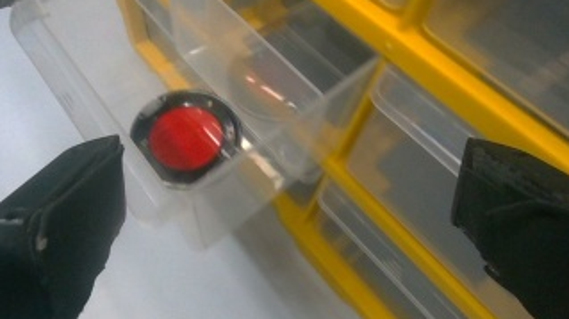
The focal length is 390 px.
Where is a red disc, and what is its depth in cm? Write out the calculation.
Position in the image: (188, 130)
Edges: (148, 139), (222, 139)
Size in pixels = 222 - 148 = 74 px
True size ≈ 4.1 cm
Depth = focal length × true size / size in pixels = 390 × 4.1 / 74 = 21.6 cm
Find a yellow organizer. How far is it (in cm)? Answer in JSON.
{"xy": [443, 98], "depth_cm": 13.4}
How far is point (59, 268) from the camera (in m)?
0.066
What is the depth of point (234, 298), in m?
0.287
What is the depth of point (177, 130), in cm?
21.7
